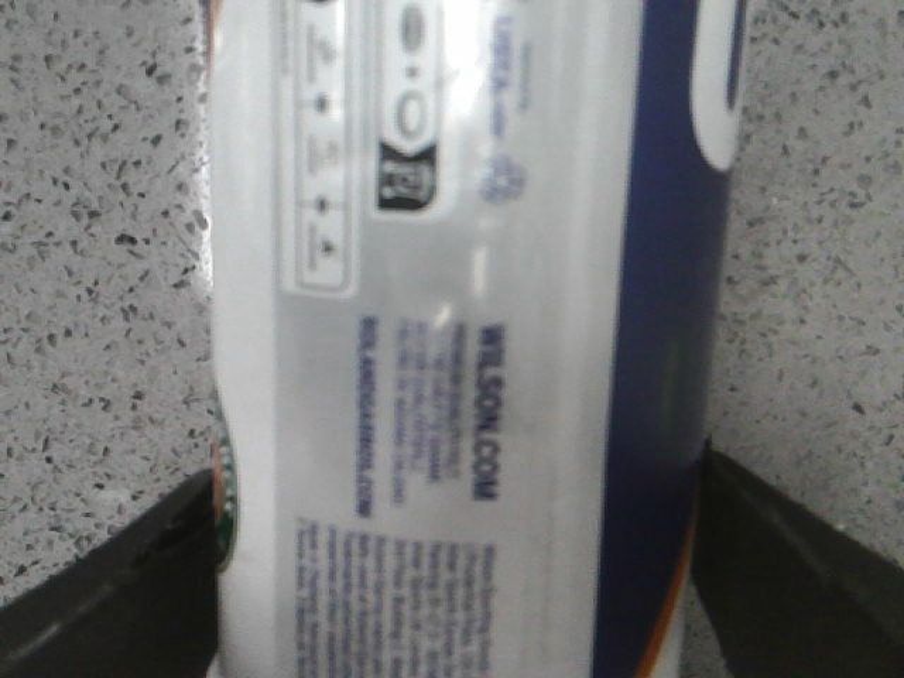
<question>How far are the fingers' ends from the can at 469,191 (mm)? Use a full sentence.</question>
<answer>From the end effector fingertips to the can at 469,191 it is 69 mm.</answer>
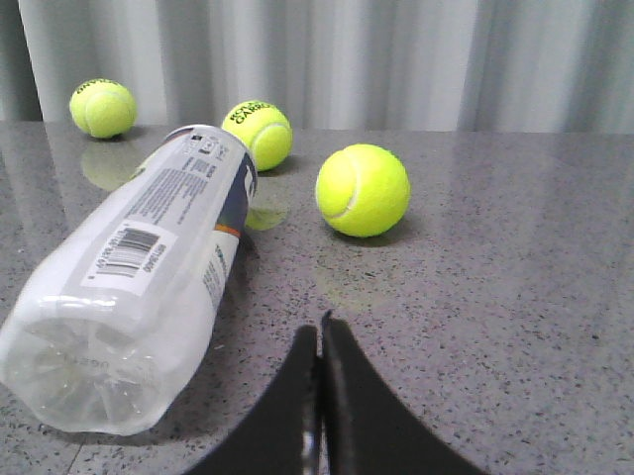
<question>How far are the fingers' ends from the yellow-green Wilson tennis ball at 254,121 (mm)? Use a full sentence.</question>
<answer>From the end effector fingertips to the yellow-green Wilson tennis ball at 254,121 it is 328 mm.</answer>
